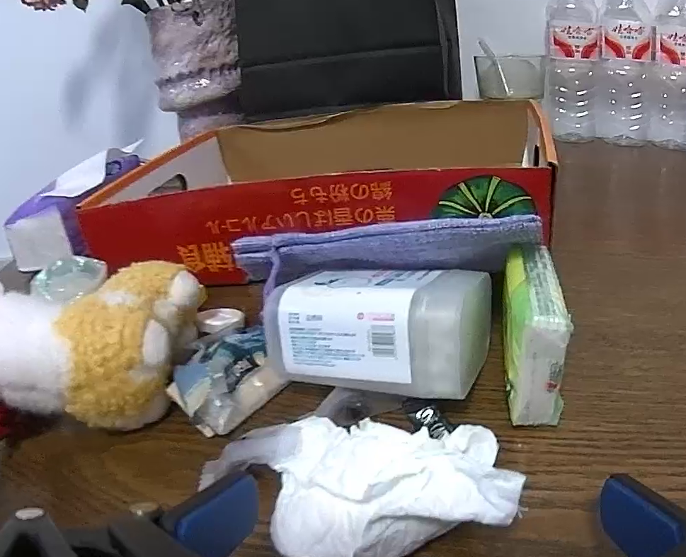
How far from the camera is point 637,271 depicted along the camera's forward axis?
0.283 metres

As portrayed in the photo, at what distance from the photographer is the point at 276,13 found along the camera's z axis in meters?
0.571

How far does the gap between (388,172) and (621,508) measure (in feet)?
0.697

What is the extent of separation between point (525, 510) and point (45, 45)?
108.2cm

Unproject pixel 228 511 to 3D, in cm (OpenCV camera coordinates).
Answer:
(-2.7, 5.1, 10.9)

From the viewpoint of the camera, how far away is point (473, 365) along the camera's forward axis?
0.196 meters

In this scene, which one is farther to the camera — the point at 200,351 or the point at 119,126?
the point at 119,126

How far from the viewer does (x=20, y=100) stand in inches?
35.80

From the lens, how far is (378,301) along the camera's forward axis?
0.194 metres

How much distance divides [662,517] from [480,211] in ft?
0.691

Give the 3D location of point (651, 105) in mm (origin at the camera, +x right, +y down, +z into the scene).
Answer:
(351, -220, 523)

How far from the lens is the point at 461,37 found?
0.611 m

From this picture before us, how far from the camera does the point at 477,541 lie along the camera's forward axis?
0.493 feet

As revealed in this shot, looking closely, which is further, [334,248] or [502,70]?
[502,70]

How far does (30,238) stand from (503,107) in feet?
1.518

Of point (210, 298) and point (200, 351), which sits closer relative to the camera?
point (200, 351)

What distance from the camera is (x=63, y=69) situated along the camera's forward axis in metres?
0.843
